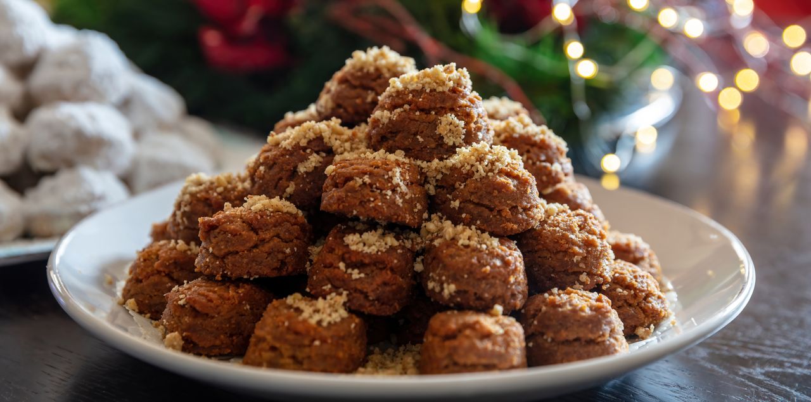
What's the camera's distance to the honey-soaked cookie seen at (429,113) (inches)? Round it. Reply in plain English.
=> The distance between the camera and the honey-soaked cookie seen at (429,113) comes out to 16 inches.
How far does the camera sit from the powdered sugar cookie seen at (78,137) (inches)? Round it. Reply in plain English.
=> The powdered sugar cookie seen at (78,137) appears at a camera distance of 22 inches.
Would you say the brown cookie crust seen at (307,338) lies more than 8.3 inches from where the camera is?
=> Yes
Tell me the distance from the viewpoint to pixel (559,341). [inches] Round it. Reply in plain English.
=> In camera coordinates, pixel (559,341) has a depth of 15 inches.
